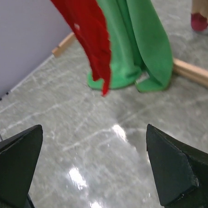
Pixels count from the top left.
<question>Determine how far the end effector tips are from the green cloth at column 134, row 49. I need it in millimeters.</question>
<answer>305 millimeters</answer>
